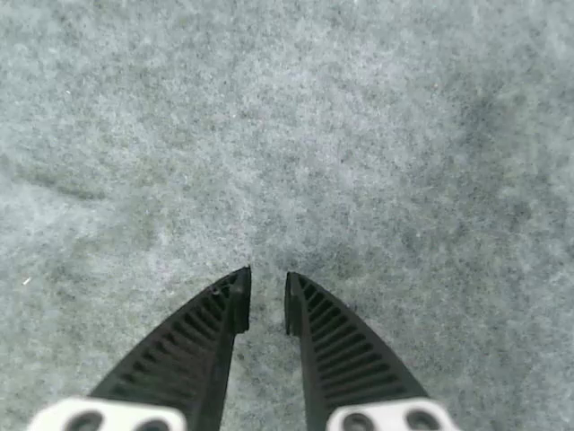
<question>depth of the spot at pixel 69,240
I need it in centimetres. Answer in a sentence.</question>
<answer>From the viewpoint of this photo, the spot at pixel 69,240 is 14.0 cm away.</answer>
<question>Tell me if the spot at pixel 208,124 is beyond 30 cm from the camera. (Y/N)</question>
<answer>N</answer>
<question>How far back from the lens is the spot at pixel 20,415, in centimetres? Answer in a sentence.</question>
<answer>From the viewpoint of this photo, the spot at pixel 20,415 is 13.4 cm away.</answer>
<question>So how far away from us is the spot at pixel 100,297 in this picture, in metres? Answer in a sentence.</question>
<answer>The spot at pixel 100,297 appears at a camera distance of 0.139 m.</answer>
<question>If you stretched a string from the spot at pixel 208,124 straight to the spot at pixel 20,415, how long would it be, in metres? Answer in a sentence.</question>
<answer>The spot at pixel 208,124 and the spot at pixel 20,415 are 0.117 m apart.</answer>
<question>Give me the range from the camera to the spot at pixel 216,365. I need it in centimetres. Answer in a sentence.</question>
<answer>The camera sees the spot at pixel 216,365 at a depth of 9.1 cm.</answer>
